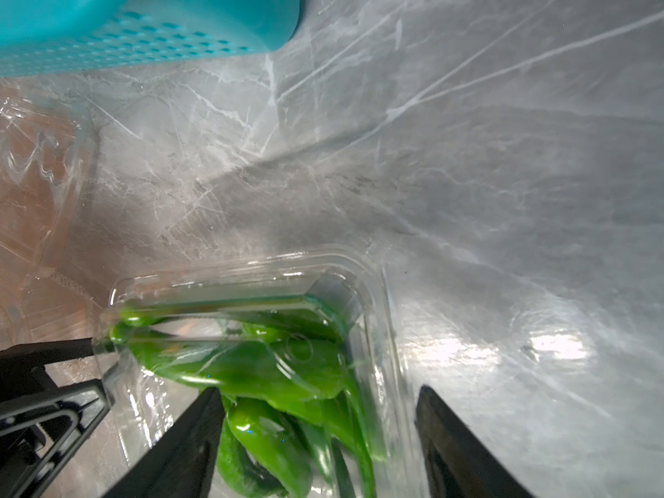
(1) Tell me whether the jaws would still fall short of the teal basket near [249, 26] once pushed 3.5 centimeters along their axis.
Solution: Yes
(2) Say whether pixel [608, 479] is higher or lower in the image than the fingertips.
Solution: Lower
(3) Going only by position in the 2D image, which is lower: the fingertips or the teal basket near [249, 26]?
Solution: The fingertips
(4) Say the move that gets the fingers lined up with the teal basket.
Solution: Left 2.8 centimeters, up 11.0 centimeters
